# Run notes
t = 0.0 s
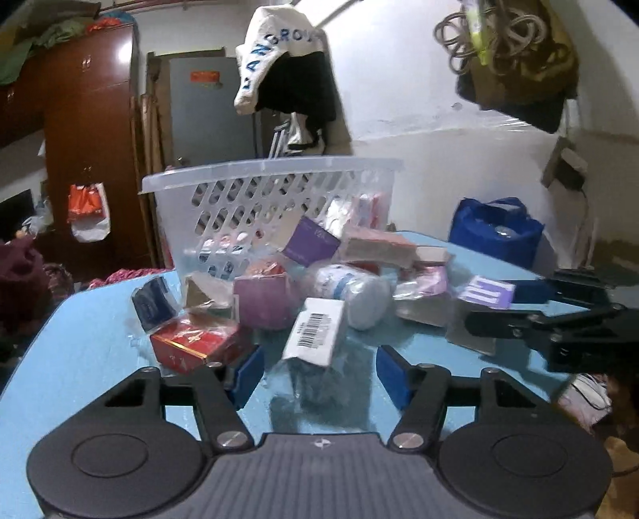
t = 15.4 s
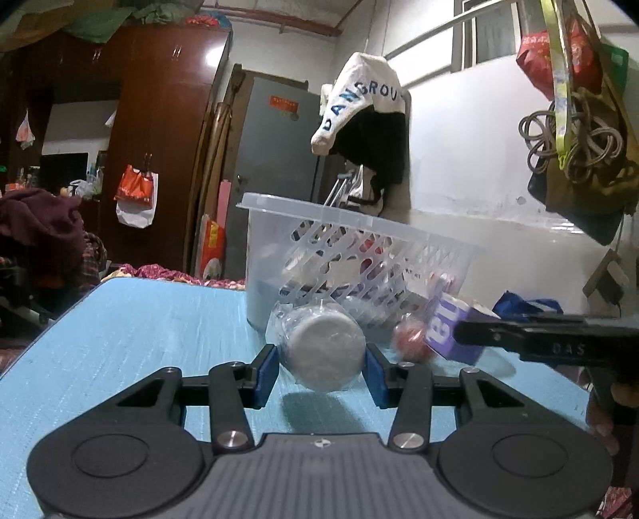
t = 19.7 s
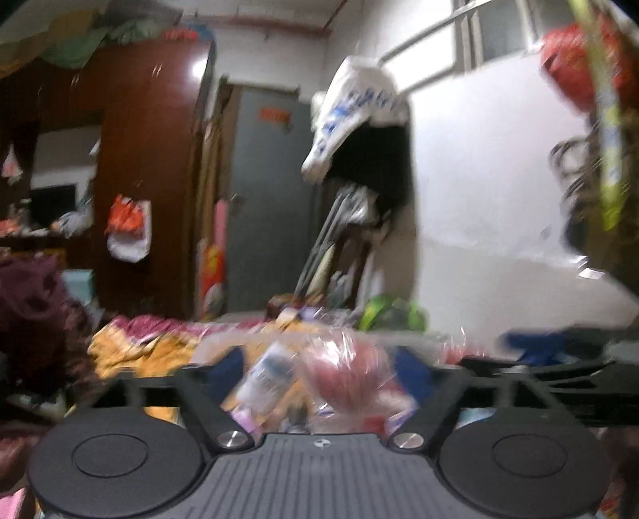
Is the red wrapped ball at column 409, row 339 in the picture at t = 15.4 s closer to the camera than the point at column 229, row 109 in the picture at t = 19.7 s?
Yep
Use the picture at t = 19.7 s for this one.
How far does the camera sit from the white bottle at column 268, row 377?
270 mm
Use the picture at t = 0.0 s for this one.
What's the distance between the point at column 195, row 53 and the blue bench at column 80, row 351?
3012 mm
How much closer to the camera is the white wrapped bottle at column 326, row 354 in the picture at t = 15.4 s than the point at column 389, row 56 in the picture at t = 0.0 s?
711 mm
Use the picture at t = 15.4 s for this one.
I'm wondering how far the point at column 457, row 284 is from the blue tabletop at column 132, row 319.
356 mm
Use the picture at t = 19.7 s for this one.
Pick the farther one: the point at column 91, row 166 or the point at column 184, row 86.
The point at column 91, row 166
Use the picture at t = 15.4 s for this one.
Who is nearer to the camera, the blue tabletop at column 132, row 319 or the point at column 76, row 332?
The point at column 76, row 332
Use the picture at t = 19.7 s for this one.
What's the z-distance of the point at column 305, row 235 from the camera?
2645 mm
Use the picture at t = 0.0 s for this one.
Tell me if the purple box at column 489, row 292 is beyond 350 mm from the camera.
Nope
